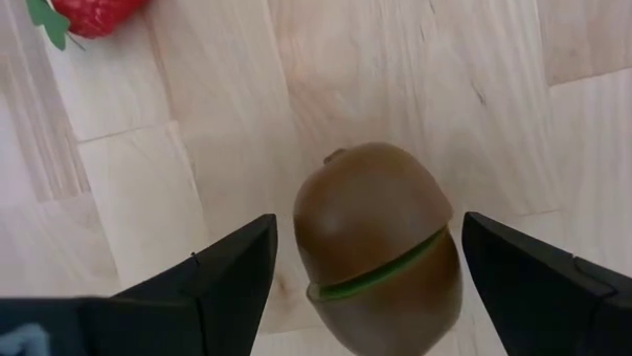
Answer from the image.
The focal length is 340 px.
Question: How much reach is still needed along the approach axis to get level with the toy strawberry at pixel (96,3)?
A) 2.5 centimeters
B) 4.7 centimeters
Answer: A)

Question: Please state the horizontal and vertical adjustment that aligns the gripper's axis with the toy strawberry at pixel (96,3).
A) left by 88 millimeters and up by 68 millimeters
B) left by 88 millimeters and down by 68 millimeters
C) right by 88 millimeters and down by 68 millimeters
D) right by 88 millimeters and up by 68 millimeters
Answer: A)

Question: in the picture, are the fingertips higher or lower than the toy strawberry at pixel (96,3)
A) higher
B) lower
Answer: B)

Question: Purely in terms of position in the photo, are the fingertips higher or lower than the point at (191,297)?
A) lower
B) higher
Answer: B)

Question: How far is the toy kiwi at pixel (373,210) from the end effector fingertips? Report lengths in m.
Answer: 0.018 meters

